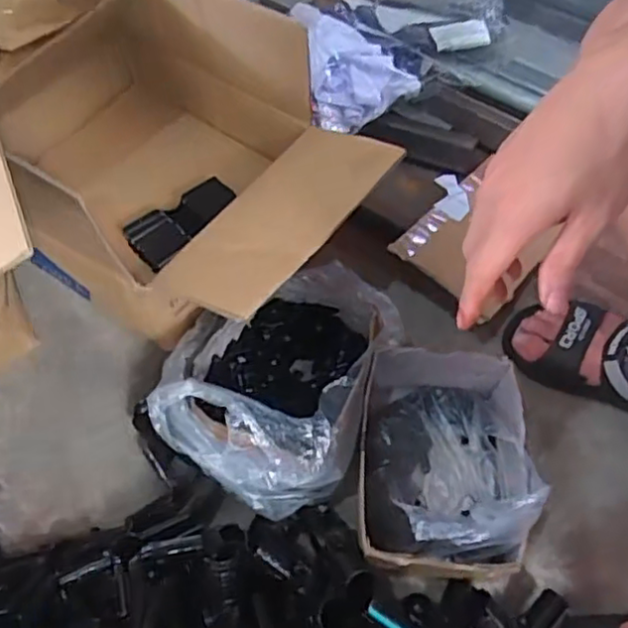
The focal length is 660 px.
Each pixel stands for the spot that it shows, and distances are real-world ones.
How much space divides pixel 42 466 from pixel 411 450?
392 mm

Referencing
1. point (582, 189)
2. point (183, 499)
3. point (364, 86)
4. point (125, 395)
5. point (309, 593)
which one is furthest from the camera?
point (364, 86)

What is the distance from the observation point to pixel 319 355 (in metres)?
0.751

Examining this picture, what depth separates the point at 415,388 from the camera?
0.722 m

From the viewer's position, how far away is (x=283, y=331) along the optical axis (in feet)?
2.434

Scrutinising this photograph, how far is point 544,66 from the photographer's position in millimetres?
879

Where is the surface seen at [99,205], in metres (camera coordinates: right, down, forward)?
(-0.253, -0.128, 0.778)

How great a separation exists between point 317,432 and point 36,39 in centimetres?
56.8

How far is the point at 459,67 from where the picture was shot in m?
0.869

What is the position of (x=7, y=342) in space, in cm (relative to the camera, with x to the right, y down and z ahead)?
(-33.5, 3.1, 71.8)

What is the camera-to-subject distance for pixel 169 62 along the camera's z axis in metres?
0.817

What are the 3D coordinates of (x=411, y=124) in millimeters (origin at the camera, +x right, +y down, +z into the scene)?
(129, -252, 883)

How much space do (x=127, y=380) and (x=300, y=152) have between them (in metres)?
0.318

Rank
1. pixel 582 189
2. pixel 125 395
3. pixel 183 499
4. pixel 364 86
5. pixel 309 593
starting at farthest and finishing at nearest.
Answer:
pixel 364 86
pixel 125 395
pixel 183 499
pixel 309 593
pixel 582 189

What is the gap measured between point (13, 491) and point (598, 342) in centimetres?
63.6

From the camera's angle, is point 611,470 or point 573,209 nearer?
point 573,209

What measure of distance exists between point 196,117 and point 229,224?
10.36 inches

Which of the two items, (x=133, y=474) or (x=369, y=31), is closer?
(x=133, y=474)

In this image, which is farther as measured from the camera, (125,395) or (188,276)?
(125,395)

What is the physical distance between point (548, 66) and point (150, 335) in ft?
2.046

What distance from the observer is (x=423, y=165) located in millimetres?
882

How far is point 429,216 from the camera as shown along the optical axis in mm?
831

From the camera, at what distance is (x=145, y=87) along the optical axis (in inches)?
32.85
